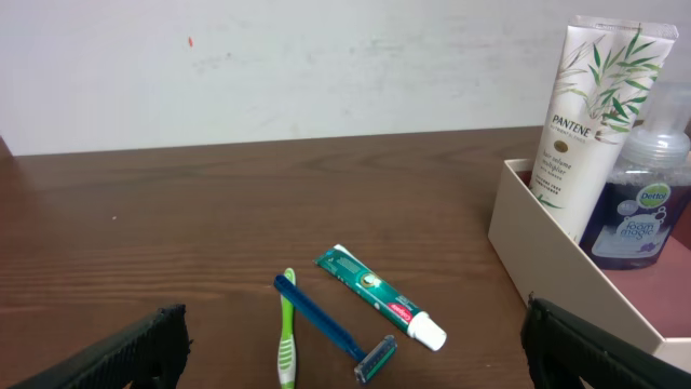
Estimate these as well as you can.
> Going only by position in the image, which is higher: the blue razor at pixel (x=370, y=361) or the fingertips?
the fingertips
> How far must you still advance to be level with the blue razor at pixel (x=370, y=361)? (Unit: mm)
99
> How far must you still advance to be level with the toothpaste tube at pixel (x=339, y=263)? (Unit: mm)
198
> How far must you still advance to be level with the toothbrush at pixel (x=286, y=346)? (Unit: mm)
110
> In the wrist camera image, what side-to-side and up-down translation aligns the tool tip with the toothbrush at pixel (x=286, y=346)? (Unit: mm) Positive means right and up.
[-44, -139]
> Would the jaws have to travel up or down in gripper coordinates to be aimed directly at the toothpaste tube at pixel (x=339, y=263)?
down
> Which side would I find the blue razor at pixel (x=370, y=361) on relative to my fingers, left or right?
right
